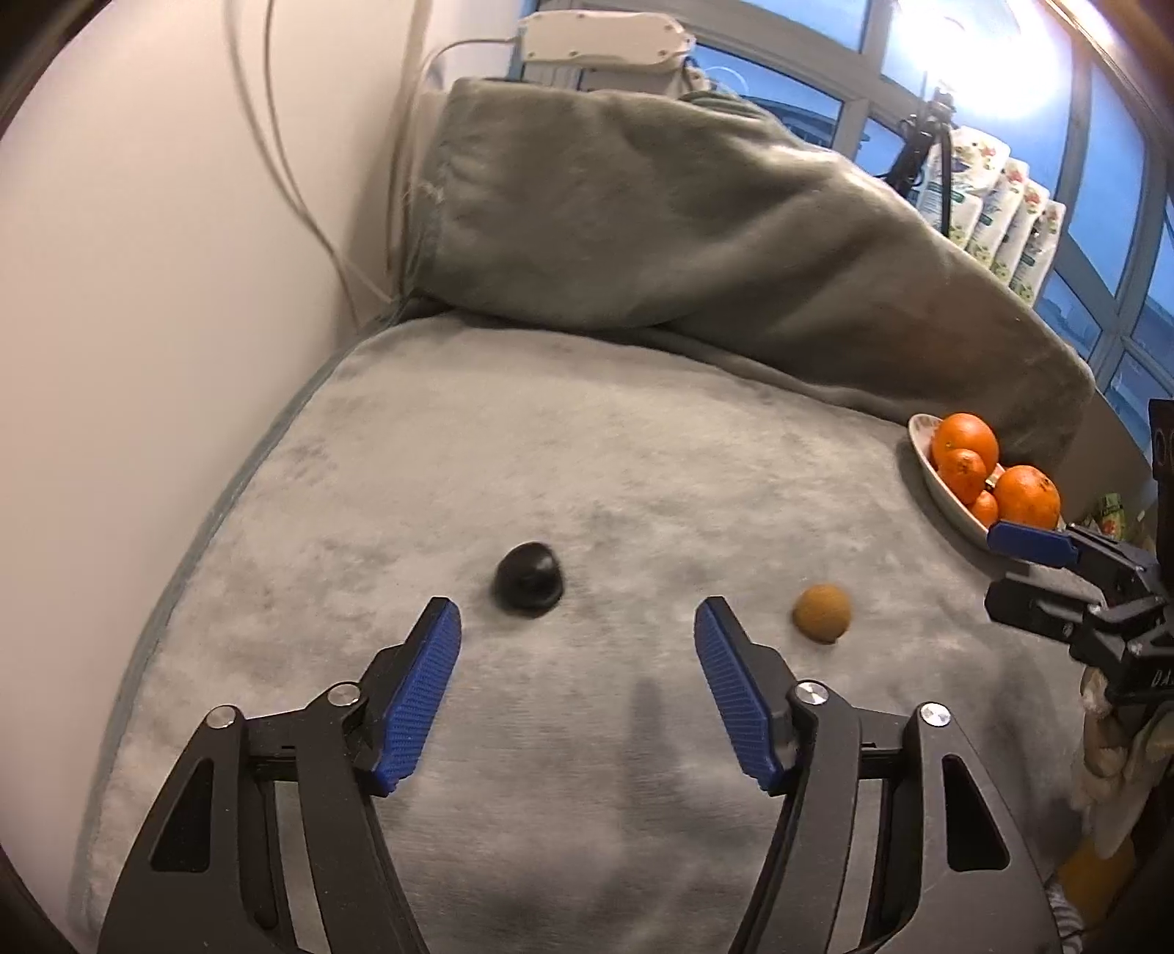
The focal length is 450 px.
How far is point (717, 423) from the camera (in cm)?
28.5
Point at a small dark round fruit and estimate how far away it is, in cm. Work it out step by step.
Location: (529, 580)
Edge pixels: (511, 548), (544, 613)
Apparent span = sqrt((544 - 511)^2 + (613 - 548)^2) = 73 px
Physical span: about 2.7 cm
Depth = focal length * physical span / apparent span = 450 * 2.7 / 73 = 16.6 cm
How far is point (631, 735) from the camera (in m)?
0.134
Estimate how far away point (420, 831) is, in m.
0.097
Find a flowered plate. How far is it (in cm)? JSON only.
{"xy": [918, 434], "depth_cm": 30.9}
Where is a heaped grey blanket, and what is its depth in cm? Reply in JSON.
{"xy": [698, 221], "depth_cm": 27.5}
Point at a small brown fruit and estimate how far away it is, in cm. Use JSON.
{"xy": [822, 613], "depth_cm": 17.2}
